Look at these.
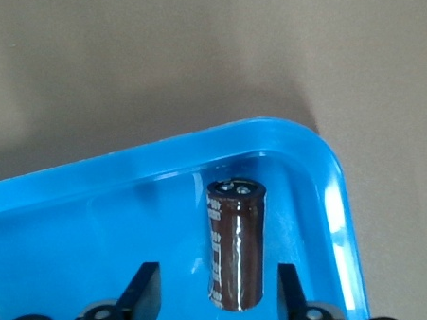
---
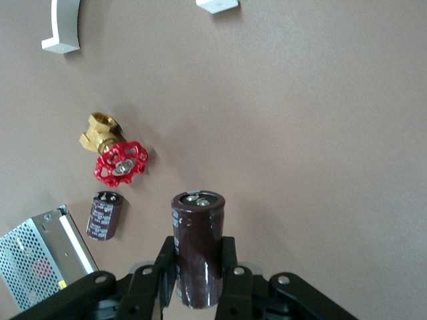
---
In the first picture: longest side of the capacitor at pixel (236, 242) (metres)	0.066
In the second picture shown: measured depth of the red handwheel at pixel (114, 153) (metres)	0.226
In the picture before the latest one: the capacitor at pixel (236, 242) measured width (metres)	0.025
